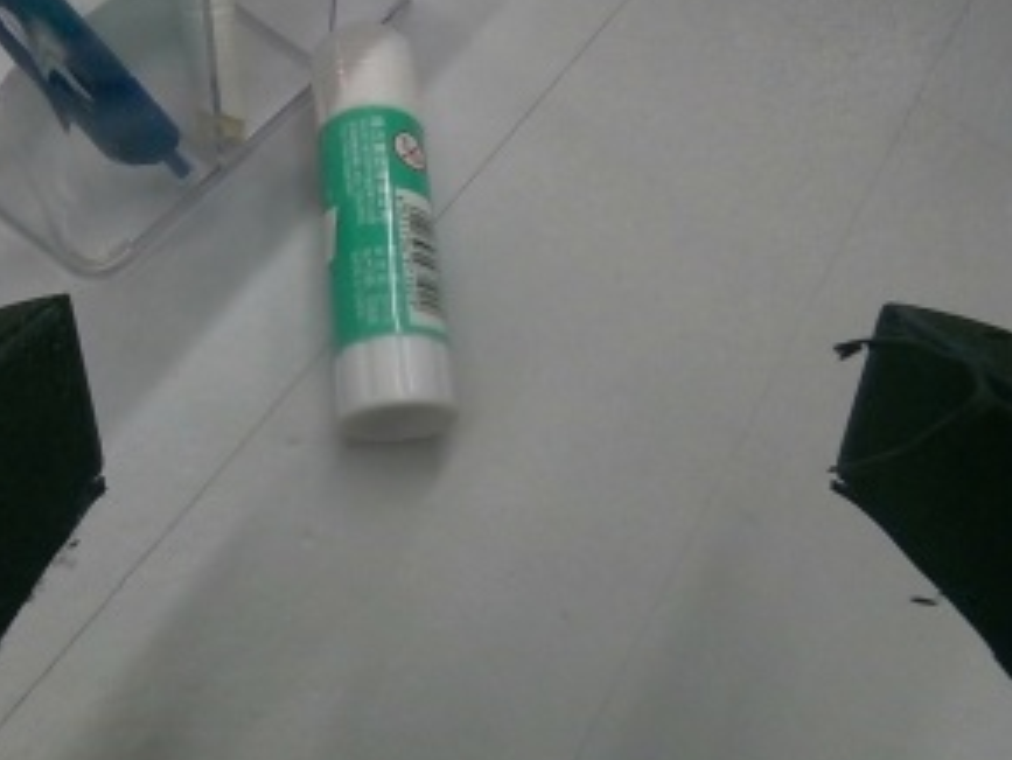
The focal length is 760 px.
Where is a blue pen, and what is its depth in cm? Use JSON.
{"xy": [71, 68], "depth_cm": 14.4}
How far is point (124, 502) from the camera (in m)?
0.153
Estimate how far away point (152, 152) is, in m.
0.164
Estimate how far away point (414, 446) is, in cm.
16.7
